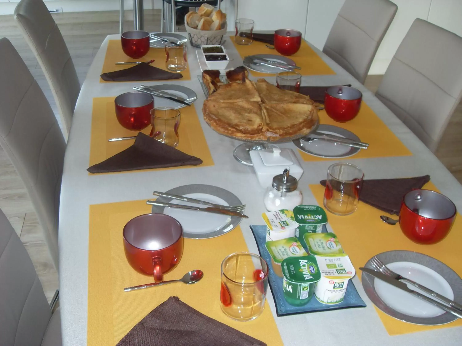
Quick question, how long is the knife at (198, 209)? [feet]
0.7ft
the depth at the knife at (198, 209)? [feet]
4.5ft
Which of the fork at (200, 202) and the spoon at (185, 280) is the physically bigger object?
the fork
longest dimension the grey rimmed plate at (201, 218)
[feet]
0.6ft
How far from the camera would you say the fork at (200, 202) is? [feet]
4.6ft
